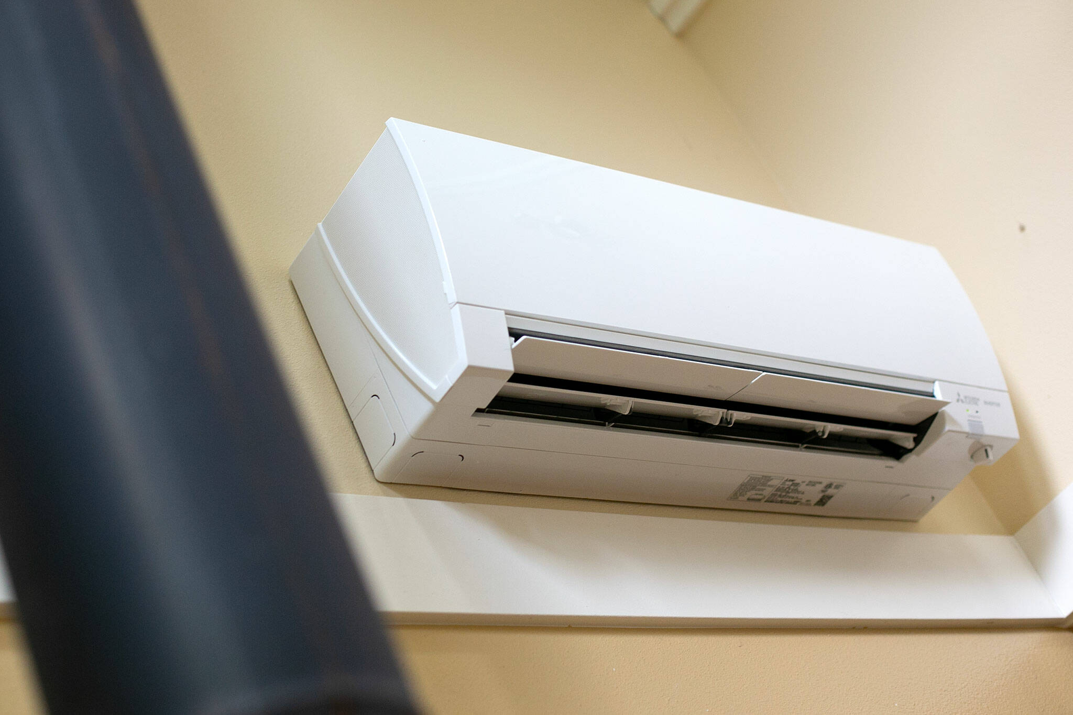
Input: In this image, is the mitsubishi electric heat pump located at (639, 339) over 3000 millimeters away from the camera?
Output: no
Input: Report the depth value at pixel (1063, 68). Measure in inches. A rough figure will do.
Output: about 59 inches
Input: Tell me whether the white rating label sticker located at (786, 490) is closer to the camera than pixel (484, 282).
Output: no
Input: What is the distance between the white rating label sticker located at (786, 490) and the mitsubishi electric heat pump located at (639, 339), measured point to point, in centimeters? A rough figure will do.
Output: about 32 centimeters
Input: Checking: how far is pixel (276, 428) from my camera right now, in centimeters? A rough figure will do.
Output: about 50 centimeters
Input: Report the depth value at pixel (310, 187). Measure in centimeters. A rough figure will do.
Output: about 129 centimeters
